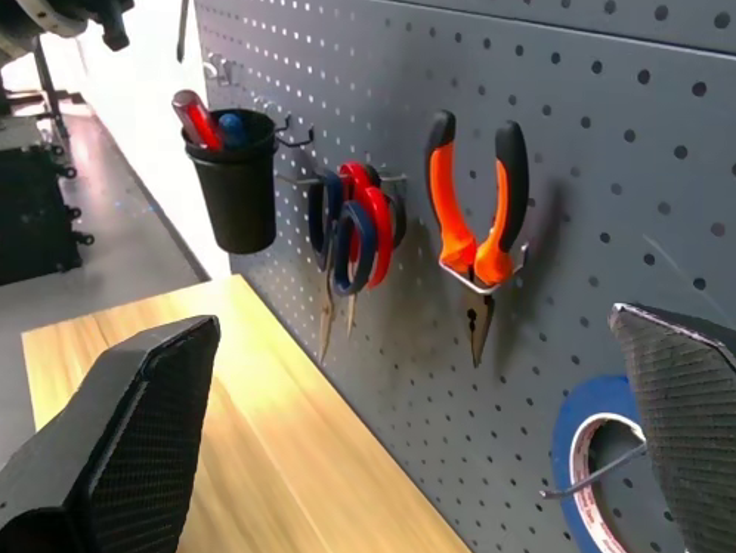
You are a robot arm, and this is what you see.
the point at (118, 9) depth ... 0.321 m
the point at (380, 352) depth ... 0.504 m
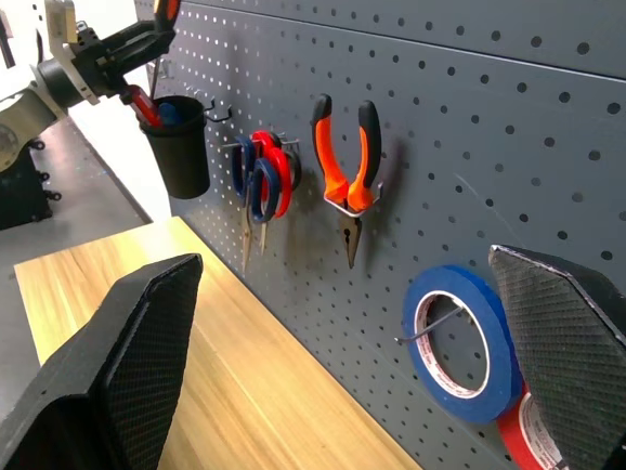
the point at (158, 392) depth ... 0.073 m
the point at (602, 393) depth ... 0.067 m
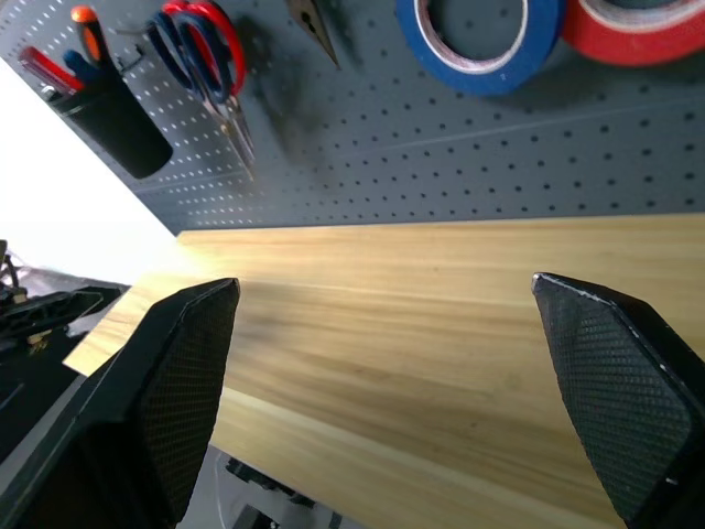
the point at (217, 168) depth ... 0.577 m
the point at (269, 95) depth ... 0.423 m
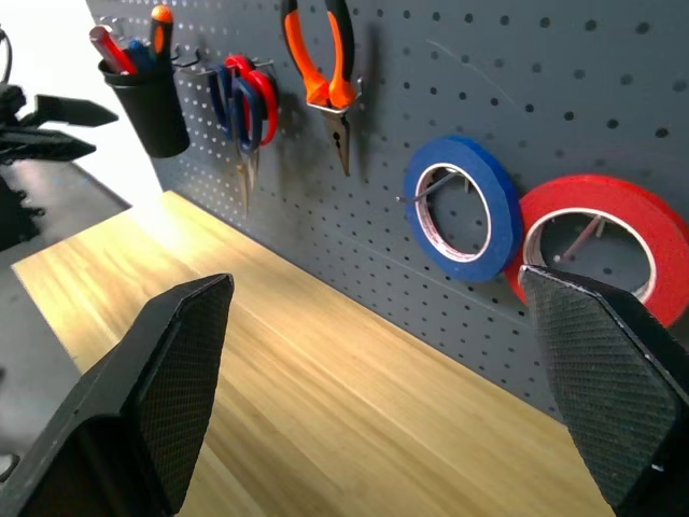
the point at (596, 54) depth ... 0.216 m
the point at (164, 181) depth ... 0.825 m
